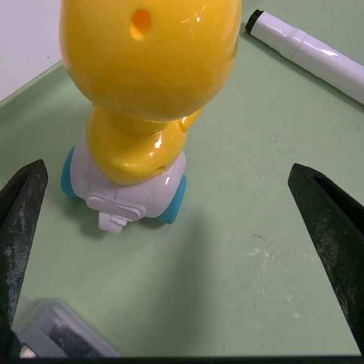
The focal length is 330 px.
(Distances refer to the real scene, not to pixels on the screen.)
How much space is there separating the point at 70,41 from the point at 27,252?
2.43 inches

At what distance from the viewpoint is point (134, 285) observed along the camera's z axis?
15.2 cm

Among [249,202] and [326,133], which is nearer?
[249,202]

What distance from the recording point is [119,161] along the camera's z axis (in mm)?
120

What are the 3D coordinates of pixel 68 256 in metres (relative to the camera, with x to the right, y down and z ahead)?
(-0.054, 0.036, 0.150)

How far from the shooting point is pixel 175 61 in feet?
0.25

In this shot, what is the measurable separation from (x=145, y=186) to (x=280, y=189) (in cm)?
8.6

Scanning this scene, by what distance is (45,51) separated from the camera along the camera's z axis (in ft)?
0.64

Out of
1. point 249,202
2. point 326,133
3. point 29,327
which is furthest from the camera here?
point 326,133

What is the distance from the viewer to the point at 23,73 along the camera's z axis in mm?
185

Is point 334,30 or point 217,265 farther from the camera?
point 334,30

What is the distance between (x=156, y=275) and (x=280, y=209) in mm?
76

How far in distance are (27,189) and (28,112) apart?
97 mm

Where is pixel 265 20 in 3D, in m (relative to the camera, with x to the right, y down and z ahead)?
(0.051, -0.101, 0.212)

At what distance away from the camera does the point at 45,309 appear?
0.431ft

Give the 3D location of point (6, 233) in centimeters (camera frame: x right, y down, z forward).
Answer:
(-4.5, 1.3, 7.7)

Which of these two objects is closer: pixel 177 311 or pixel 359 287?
pixel 359 287

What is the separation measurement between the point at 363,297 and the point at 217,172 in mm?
104

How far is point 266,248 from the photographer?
0.561 ft

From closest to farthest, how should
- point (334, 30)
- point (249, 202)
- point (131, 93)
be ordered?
point (131, 93)
point (249, 202)
point (334, 30)

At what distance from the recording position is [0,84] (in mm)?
180

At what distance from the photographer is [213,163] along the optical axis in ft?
0.60

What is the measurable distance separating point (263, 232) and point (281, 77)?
104mm
